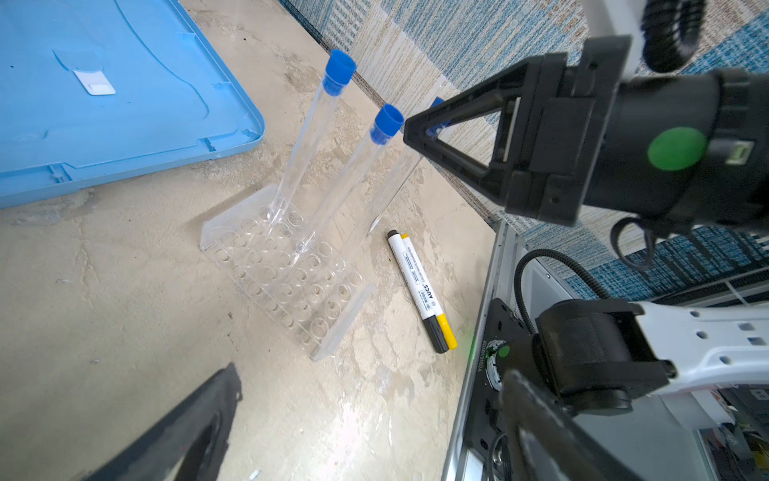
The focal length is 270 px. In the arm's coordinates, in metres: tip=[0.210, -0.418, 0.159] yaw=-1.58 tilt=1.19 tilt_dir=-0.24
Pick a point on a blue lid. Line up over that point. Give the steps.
Blue lid: at (340, 67)
Spot straight below the gripper: (265, 426)
Error right in the picture ≈ -0.031 m, after correcting for the viewing angle (in raw pixels, the point is right of the landing spot)
Error up in the picture ≈ 0.150 m
Picture right, in the arm's axes = (cos(yaw), sin(yaw)) = (cos(-1.58), sin(-1.58)) = (-0.009, -1.000)
Picture up, in the arm's axes = (-sin(yaw), cos(yaw)) = (1.000, -0.009)
Move = error right × picture right + error up × picture up = -0.031 × (-0.009, -1.000) + 0.150 × (1.000, -0.009) = (0.150, 0.030) m
New position = tip + move = (0.210, -0.418) + (0.150, 0.030) = (0.360, -0.388) m
Distance to move = √(0.150² + 0.030²) = 0.153 m
Lined up before the move (within 0.02 m)? 0.153 ≥ 0.02, so no
